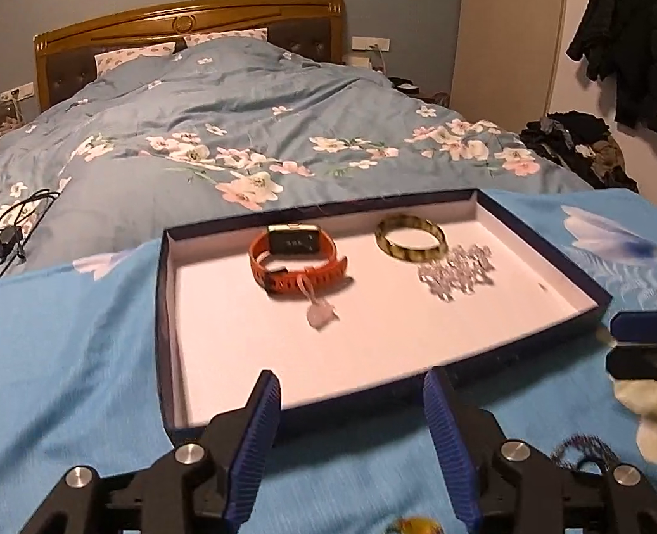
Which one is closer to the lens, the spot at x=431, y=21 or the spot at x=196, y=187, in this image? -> The spot at x=196, y=187.
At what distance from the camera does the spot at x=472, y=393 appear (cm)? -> 20.6 centimetres.
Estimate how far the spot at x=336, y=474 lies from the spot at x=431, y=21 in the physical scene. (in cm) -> 274.4 centimetres.
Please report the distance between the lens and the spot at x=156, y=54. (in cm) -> 164.3 centimetres.
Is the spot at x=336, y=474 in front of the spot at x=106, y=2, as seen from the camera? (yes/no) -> Yes.
